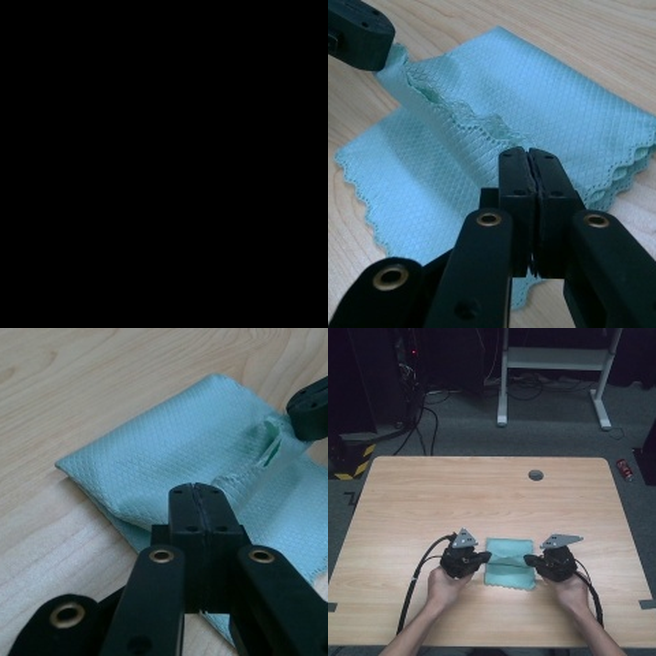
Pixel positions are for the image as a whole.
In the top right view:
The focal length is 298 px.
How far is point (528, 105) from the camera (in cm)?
14.3
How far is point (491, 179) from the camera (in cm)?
11.0
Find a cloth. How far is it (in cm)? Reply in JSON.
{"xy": [554, 96], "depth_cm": 14.1}
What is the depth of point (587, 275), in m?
0.061
